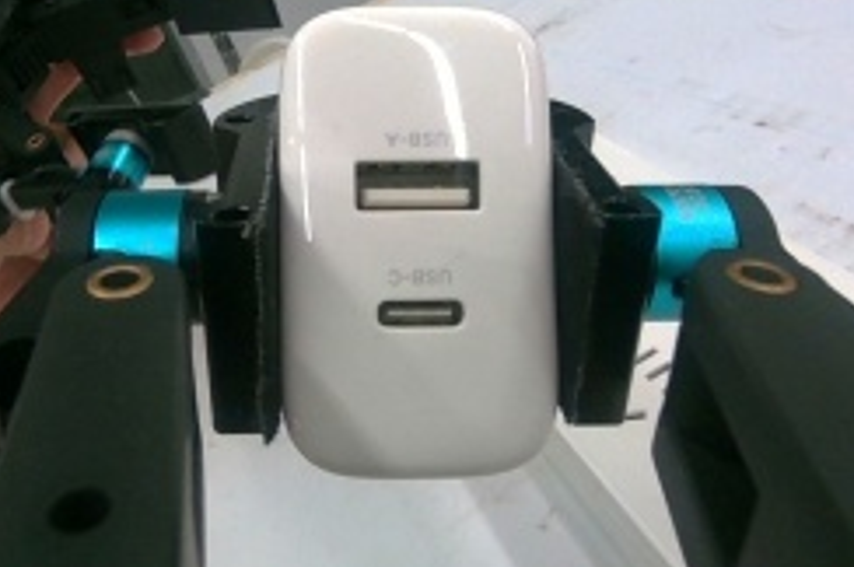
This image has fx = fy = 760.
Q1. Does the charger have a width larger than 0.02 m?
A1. Yes

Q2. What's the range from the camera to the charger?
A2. The depth is 0.095 m.

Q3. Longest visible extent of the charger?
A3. Approximately 0.060 m.

